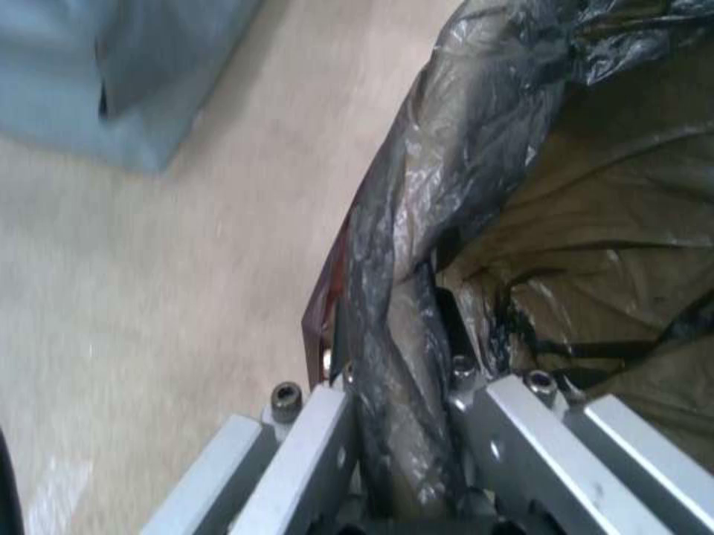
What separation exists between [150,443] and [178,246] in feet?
0.760

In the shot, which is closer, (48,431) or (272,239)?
(48,431)

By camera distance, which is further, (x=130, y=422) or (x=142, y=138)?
(x=142, y=138)

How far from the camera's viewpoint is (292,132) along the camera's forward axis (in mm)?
720

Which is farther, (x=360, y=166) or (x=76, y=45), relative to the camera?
(x=360, y=166)

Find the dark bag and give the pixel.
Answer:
[416,245]

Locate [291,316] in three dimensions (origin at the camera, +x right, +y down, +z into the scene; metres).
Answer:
(-0.096, 0.049, 0.536)

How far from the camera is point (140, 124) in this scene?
0.539m

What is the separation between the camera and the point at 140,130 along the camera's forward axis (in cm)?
55.2

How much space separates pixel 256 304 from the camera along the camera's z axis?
53.8 centimetres

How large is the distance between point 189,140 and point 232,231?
197mm

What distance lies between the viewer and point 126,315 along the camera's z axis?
510mm

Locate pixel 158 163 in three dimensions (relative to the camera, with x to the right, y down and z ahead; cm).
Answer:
(-34.2, -13.9, 62.0)

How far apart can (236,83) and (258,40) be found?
0.142 m

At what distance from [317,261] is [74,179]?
1.425 feet

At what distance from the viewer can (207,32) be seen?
577 mm

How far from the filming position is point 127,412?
1.481 ft

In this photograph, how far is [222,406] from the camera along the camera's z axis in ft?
1.526
